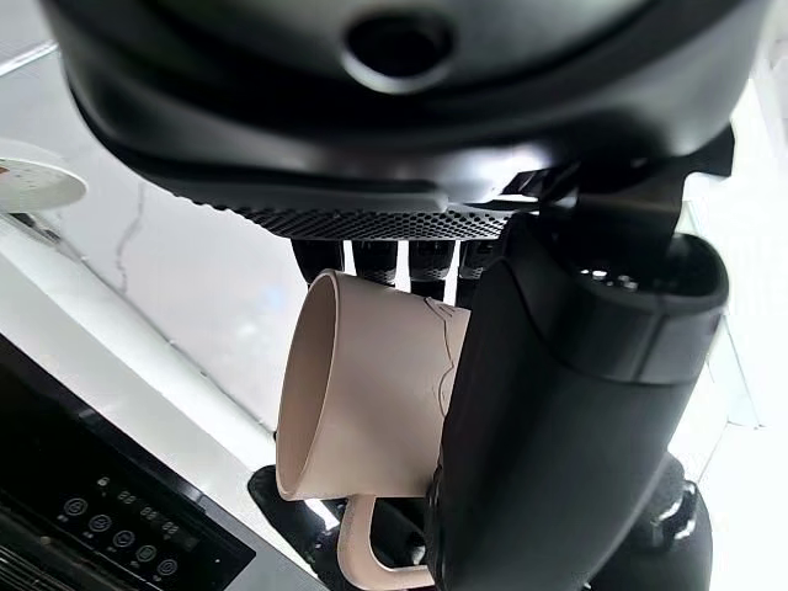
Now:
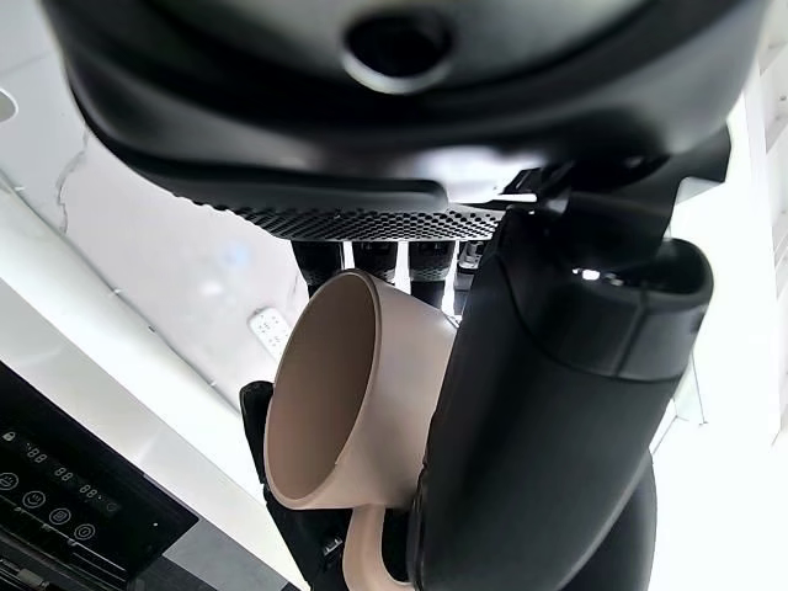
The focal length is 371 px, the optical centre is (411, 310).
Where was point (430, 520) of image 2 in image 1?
on the gripper
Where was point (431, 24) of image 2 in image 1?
on the gripper
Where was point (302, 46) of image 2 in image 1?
on the gripper
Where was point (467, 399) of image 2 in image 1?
on the gripper
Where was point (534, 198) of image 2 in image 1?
on the gripper
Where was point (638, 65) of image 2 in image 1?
on the gripper
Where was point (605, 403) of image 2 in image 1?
on the gripper
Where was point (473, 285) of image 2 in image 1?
on the gripper
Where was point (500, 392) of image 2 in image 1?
on the gripper
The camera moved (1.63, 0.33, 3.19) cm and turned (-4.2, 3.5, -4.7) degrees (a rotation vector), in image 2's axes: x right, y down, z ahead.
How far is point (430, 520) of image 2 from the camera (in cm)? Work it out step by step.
Match in image 1: it moves with the camera, so can't triangulate
Depth: about 9.4 cm
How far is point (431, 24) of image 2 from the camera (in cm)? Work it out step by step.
Match in image 1: it moves with the camera, so can't triangulate
Depth: about 4.4 cm
